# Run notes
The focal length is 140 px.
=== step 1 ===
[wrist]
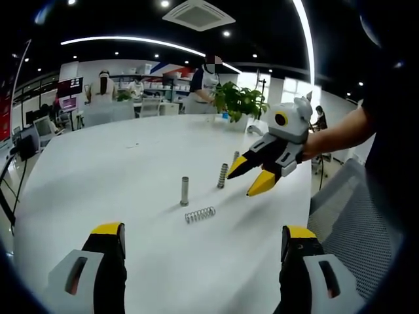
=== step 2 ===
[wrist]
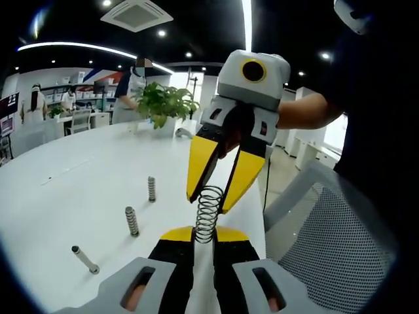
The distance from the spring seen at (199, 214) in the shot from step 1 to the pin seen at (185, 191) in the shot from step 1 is 1.9 inches.
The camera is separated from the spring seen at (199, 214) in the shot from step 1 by 9.0 inches.
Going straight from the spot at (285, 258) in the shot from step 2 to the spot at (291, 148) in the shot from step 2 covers 196.9 inches.
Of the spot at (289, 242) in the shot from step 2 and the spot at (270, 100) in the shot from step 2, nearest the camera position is the spot at (270, 100) in the shot from step 2.
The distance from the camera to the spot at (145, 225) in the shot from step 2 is 8.1 inches.
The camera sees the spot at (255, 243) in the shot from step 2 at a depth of 8.0 inches.
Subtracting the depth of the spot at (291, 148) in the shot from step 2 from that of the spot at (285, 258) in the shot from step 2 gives -160.7 inches.
